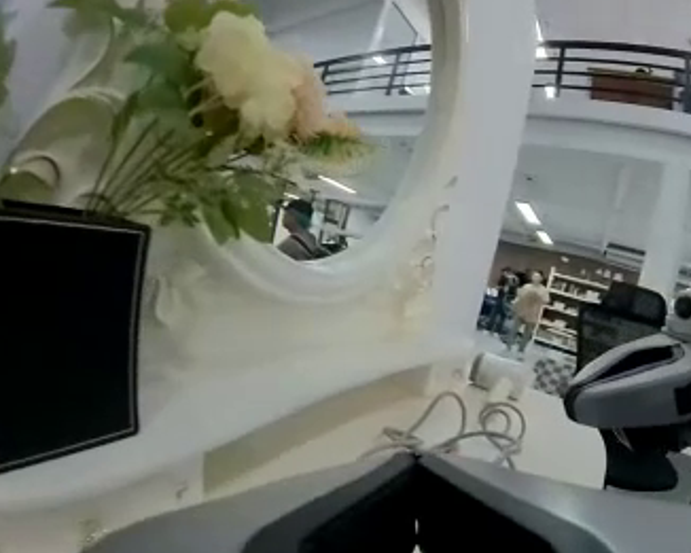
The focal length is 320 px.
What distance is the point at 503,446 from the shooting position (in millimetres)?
373

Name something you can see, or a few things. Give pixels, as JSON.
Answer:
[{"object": "vase", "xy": [51, 331]}]

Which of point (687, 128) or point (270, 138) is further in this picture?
point (687, 128)

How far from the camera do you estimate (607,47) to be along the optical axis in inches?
81.38

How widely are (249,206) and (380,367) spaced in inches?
8.96

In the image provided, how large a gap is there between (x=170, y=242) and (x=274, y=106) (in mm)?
162

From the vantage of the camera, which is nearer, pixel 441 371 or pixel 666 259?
pixel 441 371

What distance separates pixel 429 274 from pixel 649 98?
351.4 centimetres

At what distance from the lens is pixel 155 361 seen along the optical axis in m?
0.269

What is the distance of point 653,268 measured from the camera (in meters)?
2.154

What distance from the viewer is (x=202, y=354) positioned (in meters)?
0.312

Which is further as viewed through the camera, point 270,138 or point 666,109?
point 666,109

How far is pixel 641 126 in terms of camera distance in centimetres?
208.5

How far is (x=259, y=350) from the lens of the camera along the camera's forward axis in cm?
36.5

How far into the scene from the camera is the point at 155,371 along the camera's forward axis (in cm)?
25.0

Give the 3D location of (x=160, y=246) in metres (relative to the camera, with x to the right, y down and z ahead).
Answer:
(-0.165, -0.027, 0.276)

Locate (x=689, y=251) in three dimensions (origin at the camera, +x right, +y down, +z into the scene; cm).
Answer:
(341.6, -33.7, 208.1)

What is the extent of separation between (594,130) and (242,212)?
370.6 centimetres
